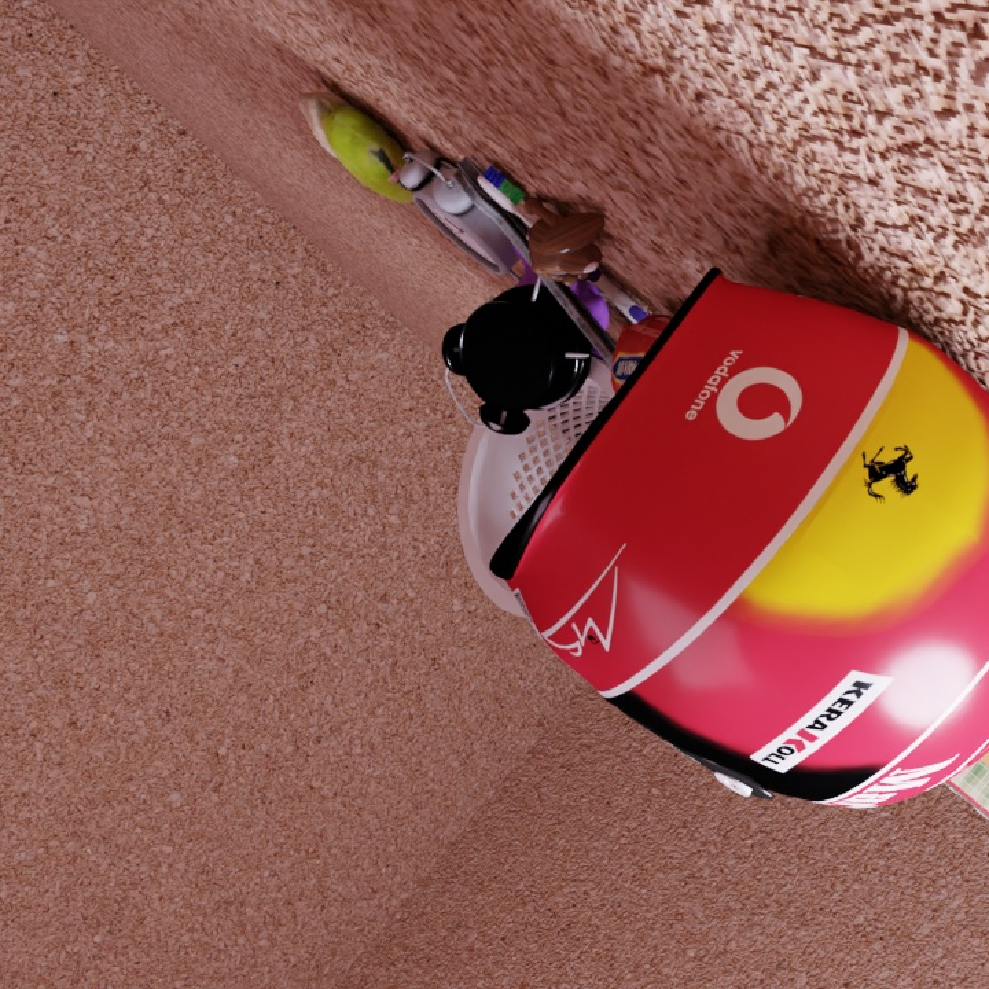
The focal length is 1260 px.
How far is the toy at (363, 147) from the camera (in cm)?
99.7
